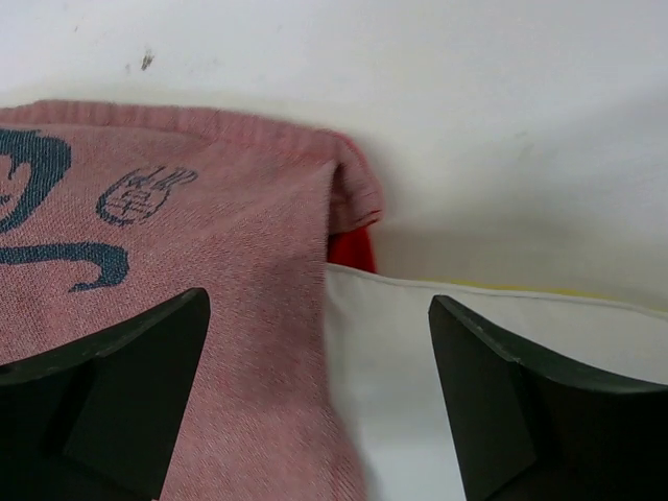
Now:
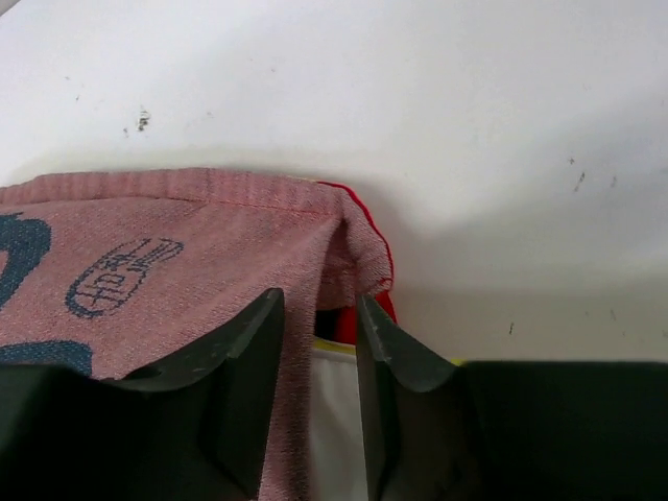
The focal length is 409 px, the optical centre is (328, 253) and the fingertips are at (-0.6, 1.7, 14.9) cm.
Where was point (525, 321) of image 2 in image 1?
[487, 257]
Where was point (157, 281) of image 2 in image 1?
[180, 199]
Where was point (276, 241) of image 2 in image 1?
[281, 177]
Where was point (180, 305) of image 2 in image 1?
[205, 218]
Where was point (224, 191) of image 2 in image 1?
[232, 131]
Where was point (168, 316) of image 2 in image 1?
[196, 226]
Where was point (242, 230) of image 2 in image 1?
[250, 165]
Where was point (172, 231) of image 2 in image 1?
[185, 161]
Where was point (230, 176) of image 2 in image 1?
[238, 119]
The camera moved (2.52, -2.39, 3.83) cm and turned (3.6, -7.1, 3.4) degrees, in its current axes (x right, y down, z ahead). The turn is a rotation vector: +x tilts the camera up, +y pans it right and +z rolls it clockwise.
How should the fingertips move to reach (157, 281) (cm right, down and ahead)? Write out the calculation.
Same point in image 1: (180, 199)
Lens distortion: small
Corrected for the turn = (180, 199) rotated by (-3.6, 7.1, -3.4) degrees = (234, 233)
Parallax in x = 234 - 157 = 77 px
Pixels from centre = 234 - 328 = -94 px
Depth = (focal length · move right - pixels from centre · move ahead) / parallax = (409 · 2.52 - (-94) · 3.83) / 77 = (1030.68 - (-360.02)) / 77 = 1390.7 / 77 = 18.1 cm
Right of the camera = (x - centre x) · depth / focal length = (157 - 328) · 18.1 / 409 = -7.6 cm
Down from the camera = (y - centre y) · depth / focal length = (281 - 253) · 18.1 / 409 = 1.2 cm
Offset = (right, down, depth) - fingertips = (-7.6, 1.2, 18.1) - (-0.6, 1.7, 14.9) = (-7.0, -0.5, 3.2) cm
Between the fingers? no
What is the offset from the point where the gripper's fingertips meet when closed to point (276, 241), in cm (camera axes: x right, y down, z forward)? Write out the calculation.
Same point in image 1: (281, 177)
Lens distortion: small
Corrected for the turn = (281, 177) rotated by (-3.6, 7.1, -3.4) degrees = (328, 205)
Parallax in x = 328 - 276 = 52 px
Pixels from centre = 328 - 328 = 0 px
Depth = (focal length · move right - pixels from centre · move ahead) / parallax = (409 · 2.52 - 0 · 3.83) / 52 = (1030.68 - 0) / 52 = 1030.68 / 52 = 19.8 cm
Right of the camera = (x - centre x) · depth / focal length = (276 - 328) · 19.8 / 409 = -2.5 cm
Down from the camera = (y - centre y) · depth / focal length = (241 - 253) · 19.8 / 409 = -0.6 cm
Offset = (right, down, depth) - fingertips = (-2.5, -0.6, 19.8) - (-0.6, 1.7, 14.9) = (-1.9, -2.3, 4.9) cm
Between the fingers? no
